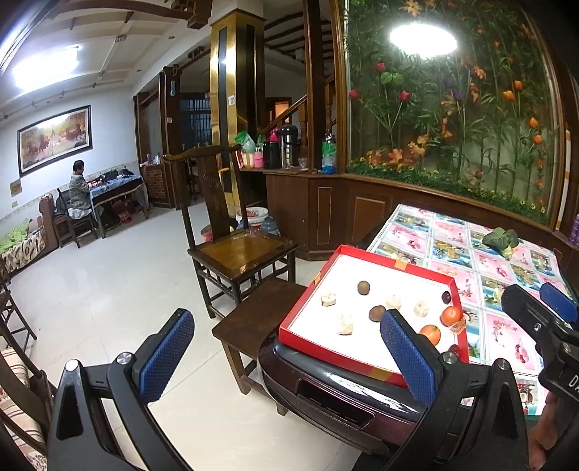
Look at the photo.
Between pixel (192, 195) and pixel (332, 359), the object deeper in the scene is pixel (192, 195).
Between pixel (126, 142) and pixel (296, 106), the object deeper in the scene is pixel (126, 142).
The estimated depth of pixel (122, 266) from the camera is 1.84 meters.
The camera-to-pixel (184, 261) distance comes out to 1.91 meters.
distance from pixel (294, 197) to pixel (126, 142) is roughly 4.26 meters
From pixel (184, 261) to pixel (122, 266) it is 0.75 meters.
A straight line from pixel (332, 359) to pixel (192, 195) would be 3.91 meters long.
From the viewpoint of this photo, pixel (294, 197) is 1.71 meters away.
